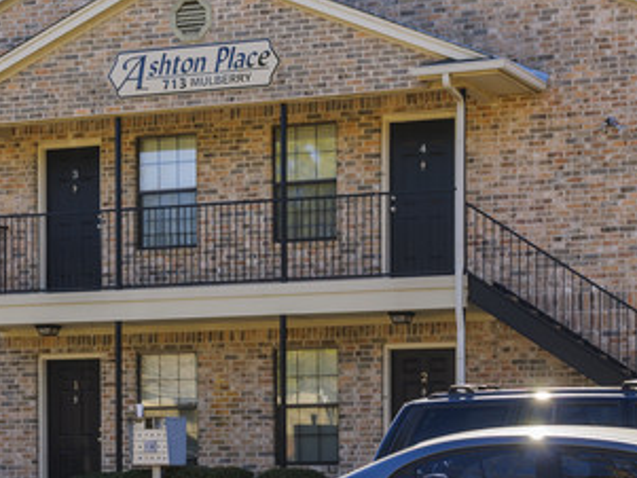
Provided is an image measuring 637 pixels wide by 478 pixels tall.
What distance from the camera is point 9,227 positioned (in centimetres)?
2206

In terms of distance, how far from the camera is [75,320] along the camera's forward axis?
809 inches

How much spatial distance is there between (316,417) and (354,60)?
481 cm

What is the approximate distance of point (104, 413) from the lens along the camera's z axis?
21.7 m

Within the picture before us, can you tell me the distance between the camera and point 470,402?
35.1ft

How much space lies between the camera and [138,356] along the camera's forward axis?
21674mm

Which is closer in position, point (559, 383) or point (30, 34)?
point (559, 383)

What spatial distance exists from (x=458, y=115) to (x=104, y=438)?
6826mm

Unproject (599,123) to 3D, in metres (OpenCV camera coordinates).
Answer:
(3.52, -1.44, 19.24)

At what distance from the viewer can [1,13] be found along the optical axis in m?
23.0

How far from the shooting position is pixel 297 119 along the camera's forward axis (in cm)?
2079

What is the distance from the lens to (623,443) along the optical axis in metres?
8.48

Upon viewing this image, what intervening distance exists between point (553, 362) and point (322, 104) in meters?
4.62

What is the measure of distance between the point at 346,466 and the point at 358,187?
369 centimetres

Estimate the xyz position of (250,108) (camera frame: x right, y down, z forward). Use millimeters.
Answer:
(-916, -1763, 20979)

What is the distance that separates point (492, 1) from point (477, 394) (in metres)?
10.3

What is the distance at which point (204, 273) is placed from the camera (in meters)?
21.0

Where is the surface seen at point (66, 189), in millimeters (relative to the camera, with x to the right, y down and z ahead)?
(-3611, -713, 22268)

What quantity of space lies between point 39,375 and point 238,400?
3.01m
